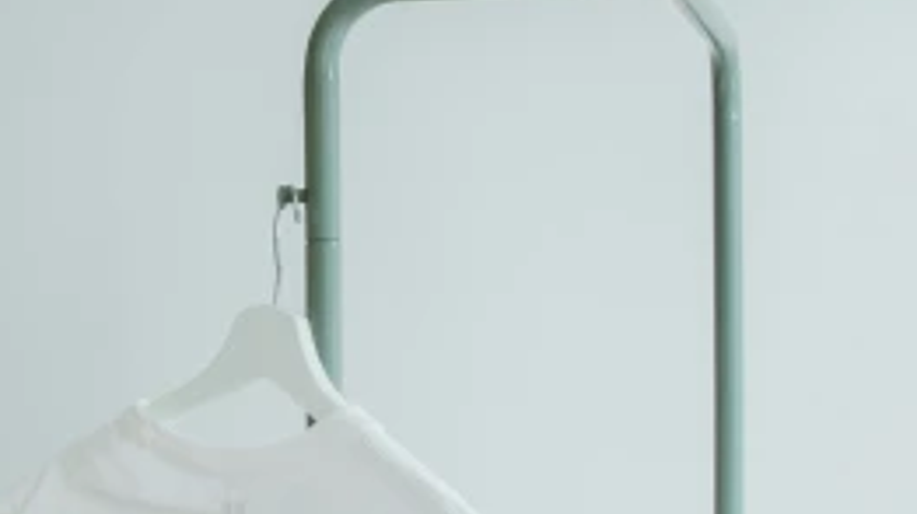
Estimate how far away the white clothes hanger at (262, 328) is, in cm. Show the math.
Edges: (300, 190), (159, 419)
Real size: about 15.7 cm
Size in pixels = sqrt((300 - 159)^2 + (419 - 190)^2) = 269 px
Focal length: about 2410 px
Distance = focal length * real size / size in pixels = 2410 * 15.7 / 269 = 140.7 cm
